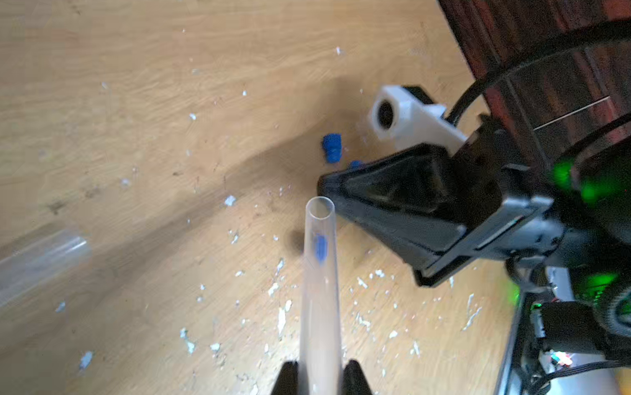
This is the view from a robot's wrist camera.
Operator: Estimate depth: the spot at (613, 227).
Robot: Its depth is about 15.6 cm.
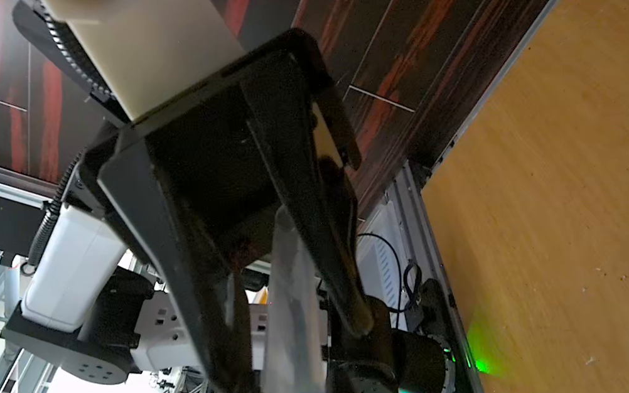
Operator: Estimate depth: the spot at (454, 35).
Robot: Its depth is about 58.4 cm.
